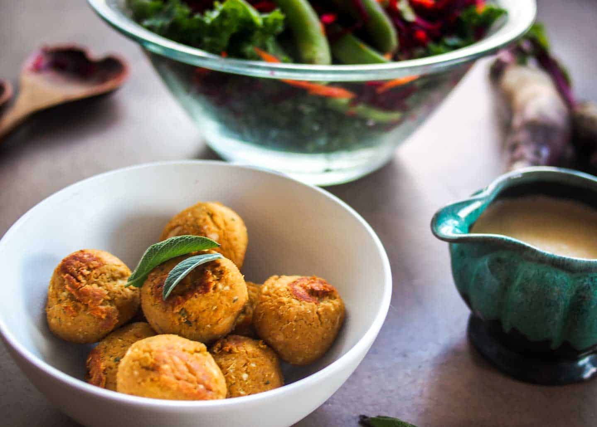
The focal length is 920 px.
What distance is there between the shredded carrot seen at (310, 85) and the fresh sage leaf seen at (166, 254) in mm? approx. 135 millimetres
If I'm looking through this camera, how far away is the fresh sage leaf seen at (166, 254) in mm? approx. 378 millimetres
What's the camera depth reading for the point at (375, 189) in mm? approx. 550 millimetres
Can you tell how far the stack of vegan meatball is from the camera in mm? approx. 366 millimetres
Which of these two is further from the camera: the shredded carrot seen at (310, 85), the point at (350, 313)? the shredded carrot seen at (310, 85)
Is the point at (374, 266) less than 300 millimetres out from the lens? no
